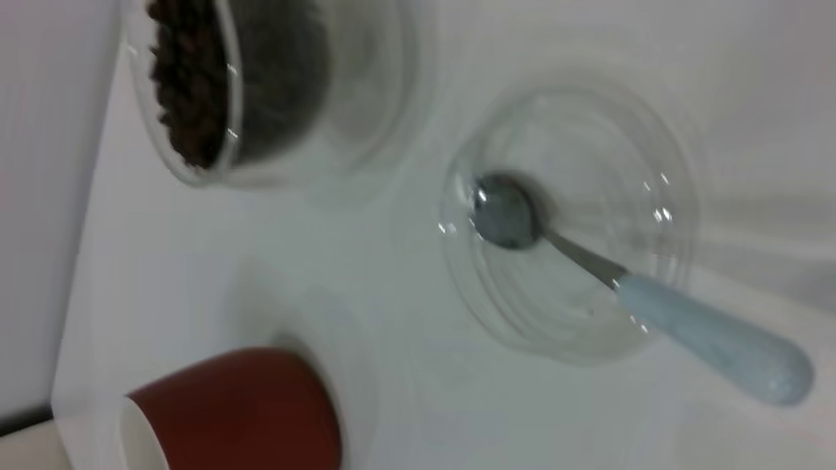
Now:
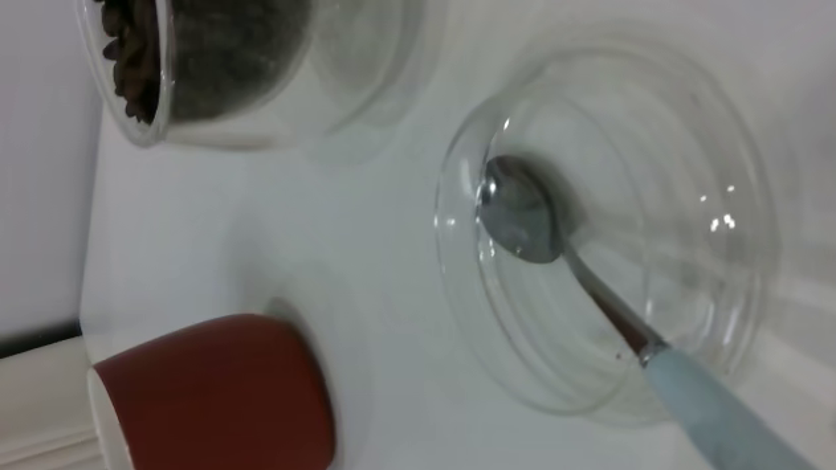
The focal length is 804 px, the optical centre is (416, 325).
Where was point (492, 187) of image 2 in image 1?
[482, 196]
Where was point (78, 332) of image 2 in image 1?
[50, 416]
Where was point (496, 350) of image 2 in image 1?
[491, 331]
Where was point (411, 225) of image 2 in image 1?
[411, 243]
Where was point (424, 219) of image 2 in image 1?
[425, 235]
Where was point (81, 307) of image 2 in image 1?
[52, 391]
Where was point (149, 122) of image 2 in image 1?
[207, 168]
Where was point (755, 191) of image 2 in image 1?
[678, 170]
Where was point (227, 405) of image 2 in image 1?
[250, 420]
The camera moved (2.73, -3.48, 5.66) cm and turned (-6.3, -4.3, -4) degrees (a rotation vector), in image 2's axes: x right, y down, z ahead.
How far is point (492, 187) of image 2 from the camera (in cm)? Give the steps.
In image 1: (482, 196)
Lens distortion: small
Corrected for the turn = (482, 196) rotated by (6.3, 4.3, 4) degrees = (558, 109)
Shift in y = 109 - 187 = -78 px
Pixels from centre = 109 - 325 = -216 px
Depth = (focal length · move down - pixels from centre · move ahead) / shift = (804 · (-3.48) - (-216) · 5.66) / (-78) = (-2797.92 - (-1222.56)) / (-78) = -1575.36 / (-78) = 20.2 cm
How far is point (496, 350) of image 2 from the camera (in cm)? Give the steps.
In image 1: (491, 331)
Lens distortion: small
Corrected for the turn = (491, 331) rotated by (6.3, 4.3, 4) degrees = (555, 249)
Shift in y = 249 - 350 = -101 px
Pixels from centre = 249 - 325 = -76 px
Depth = (focal length · move down - pixels from centre · move ahead) / shift = (804 · (-3.48) - (-76) · 5.66) / (-101) = (-2797.92 - (-430.16)) / (-101) = -2367.76 / (-101) = 23.4 cm
